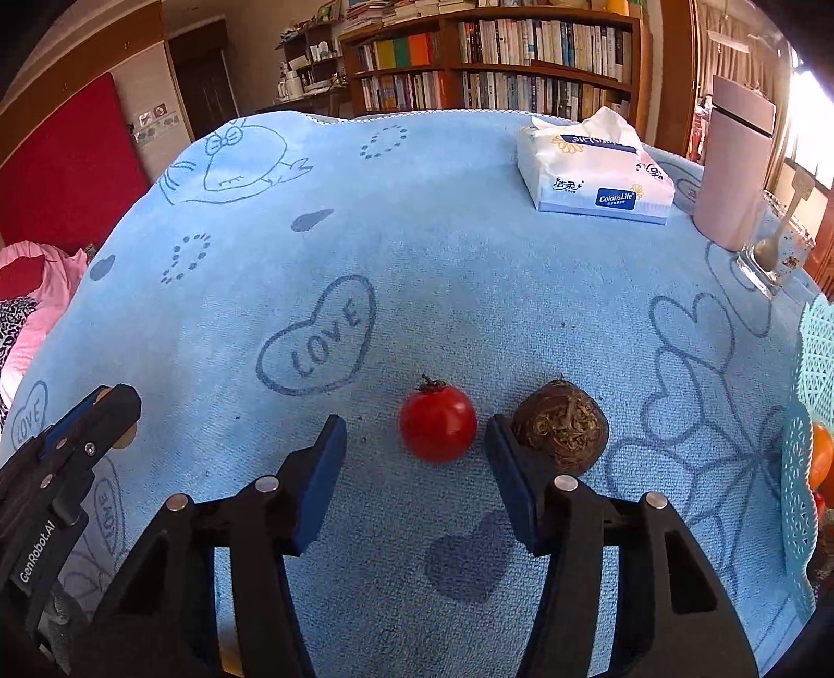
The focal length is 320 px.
If the image is read out row by row starting from the top, is the tissue pack reached after the tomato at pixel (438, 420)? No.
If the tissue pack is ranked as less distant from the camera than the tomato at pixel (438, 420), is that ranking wrong or correct? Wrong.
From the camera's view, to catch the tissue pack before it topples sideways into the tomato at pixel (438, 420), put the support on its right or left side? Left.
For which would a laser rangefinder at the camera measure a longer light flight time: the tissue pack or the tomato at pixel (438, 420)? The tissue pack.
From the camera's viewpoint, should the tomato at pixel (438, 420) be moved right or left to close the sideways gap to the tissue pack? Right.
If objects in the photo were listed from top to bottom, which of the dark fruit at pixel (560, 420) or the tissue pack would come earlier? The tissue pack.
